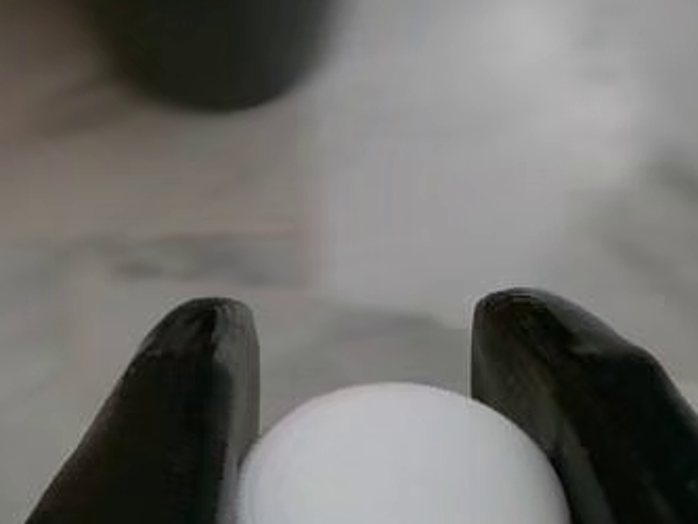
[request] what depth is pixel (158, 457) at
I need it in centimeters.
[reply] About 6.2 cm from the camera.
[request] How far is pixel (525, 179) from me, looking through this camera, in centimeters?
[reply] Roughly 77.7 cm from the viewpoint.
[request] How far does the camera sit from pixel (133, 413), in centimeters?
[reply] 6.7 cm from the camera.
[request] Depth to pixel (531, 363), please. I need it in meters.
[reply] 0.078 m from the camera.
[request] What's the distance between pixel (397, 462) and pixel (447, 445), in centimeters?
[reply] My estimate is 0.5 cm.
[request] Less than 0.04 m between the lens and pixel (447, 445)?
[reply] no
